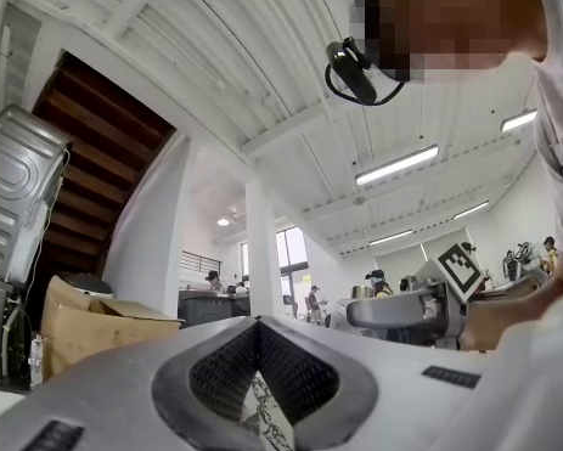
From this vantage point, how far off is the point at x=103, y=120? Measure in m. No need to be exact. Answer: Somewhere near 1.07 m.
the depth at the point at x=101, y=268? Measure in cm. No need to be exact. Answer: Looks like 173 cm.
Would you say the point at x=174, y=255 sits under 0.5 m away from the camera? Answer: no
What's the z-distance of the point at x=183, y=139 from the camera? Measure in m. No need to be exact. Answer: The depth is 1.69 m.
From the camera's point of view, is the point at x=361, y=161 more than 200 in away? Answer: no
